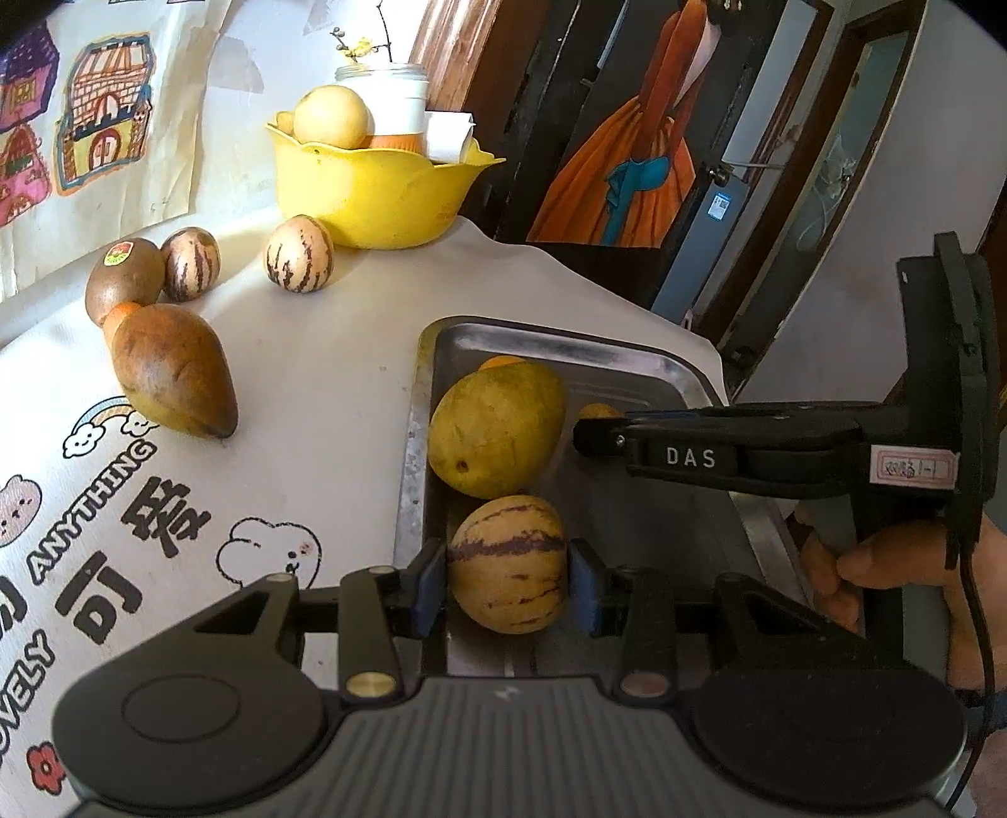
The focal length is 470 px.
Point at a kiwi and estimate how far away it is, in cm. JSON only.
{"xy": [123, 280], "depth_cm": 18.5}
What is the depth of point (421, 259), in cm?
38.3
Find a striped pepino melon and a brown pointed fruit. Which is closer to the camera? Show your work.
Striped pepino melon: pixel (506, 561), depth ≈ 12.9 cm
Brown pointed fruit: pixel (169, 372), depth ≈ 15.2 cm
Depths: 12.9 < 15.2
Closer to the camera: striped pepino melon
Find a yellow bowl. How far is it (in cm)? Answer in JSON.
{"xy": [372, 188], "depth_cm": 29.8}
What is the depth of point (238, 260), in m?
0.301
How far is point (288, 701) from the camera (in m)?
0.051
